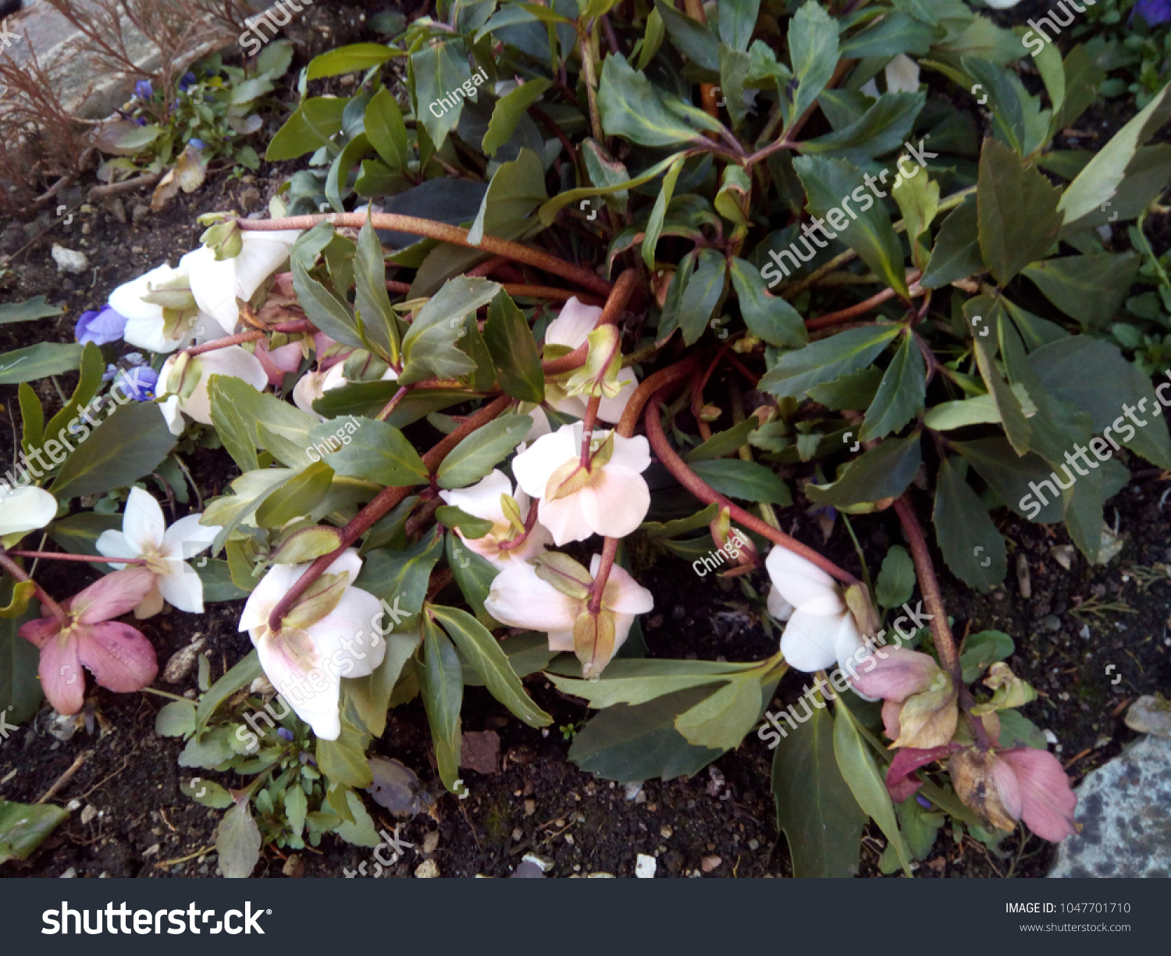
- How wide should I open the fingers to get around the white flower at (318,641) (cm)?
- Maybe 6.9 cm.
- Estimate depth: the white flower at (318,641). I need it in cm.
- It's 44.4 cm away.
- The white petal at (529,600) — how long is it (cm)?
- close to 3.7 cm
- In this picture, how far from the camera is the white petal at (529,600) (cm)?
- Approximately 45.9 cm.
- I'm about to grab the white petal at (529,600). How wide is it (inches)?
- Approximately 1.0 in.
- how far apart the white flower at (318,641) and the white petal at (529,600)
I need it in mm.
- Somewhere around 87 mm.
